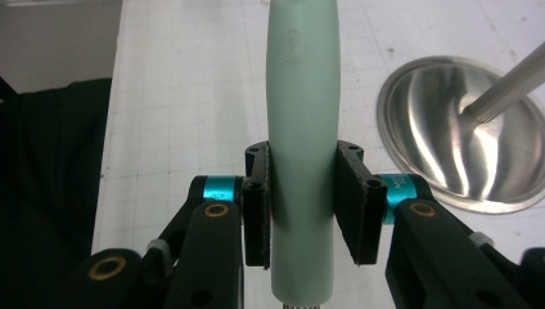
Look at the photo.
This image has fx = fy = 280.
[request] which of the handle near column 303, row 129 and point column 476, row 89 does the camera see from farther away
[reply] point column 476, row 89
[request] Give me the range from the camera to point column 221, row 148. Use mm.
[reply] 217 millimetres
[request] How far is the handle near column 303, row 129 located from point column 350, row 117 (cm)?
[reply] 16.1 centimetres
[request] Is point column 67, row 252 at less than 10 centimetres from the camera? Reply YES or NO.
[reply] NO
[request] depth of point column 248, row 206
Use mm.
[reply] 72 millimetres
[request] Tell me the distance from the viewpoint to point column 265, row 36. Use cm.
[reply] 26.7 centimetres
